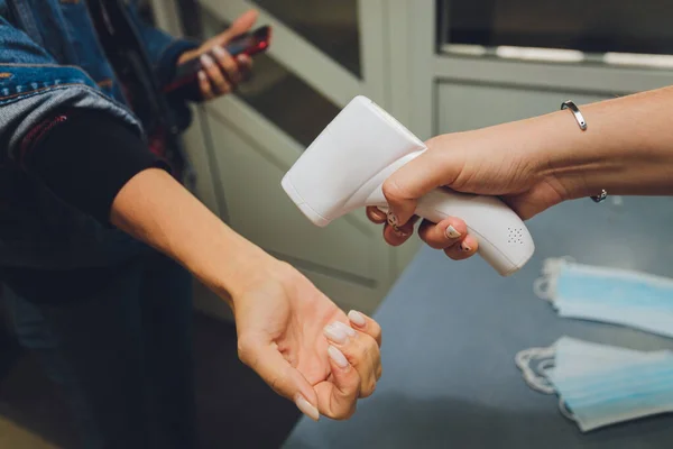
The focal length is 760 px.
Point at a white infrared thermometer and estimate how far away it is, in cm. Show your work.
Position in the image: (377, 158)
Edge pixels: (310, 147), (534, 246)
Size in the image = sqrt((534 - 310)**2 + (246 - 147)**2) = 245 px
Physical size ~ 15.9 cm
Distance from the camera = focal length * physical size / size in the image = 760 * 15.9 / 245 = 49.3 cm
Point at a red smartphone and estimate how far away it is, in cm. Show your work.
Position in the image: (232, 48)
Edge pixels: (164, 89), (270, 31)
Size in the image = sqrt((270 - 164)**2 + (89 - 31)**2) = 121 px
Physical size ~ 11.0 cm
Distance from the camera = focal length * physical size / size in the image = 760 * 11.0 / 121 = 69.1 cm
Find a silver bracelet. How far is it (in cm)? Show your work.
Position in the image: (582, 128)
Edge pixels: (570, 100), (602, 200)
Size in the image = sqrt((602 - 570)**2 + (200 - 100)**2) = 105 px
Physical size ~ 7.0 cm
Distance from the camera = focal length * physical size / size in the image = 760 * 7.0 / 105 = 50.7 cm
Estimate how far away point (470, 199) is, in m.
0.513
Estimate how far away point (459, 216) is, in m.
0.511
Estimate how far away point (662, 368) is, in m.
0.551
